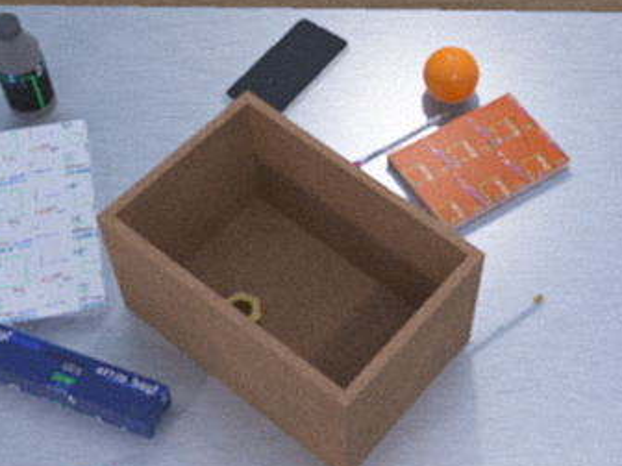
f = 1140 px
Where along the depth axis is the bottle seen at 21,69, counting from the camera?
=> About 1.29m.
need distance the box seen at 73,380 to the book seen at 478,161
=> About 0.50m.
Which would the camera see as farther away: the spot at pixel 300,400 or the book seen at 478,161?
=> The book seen at 478,161.
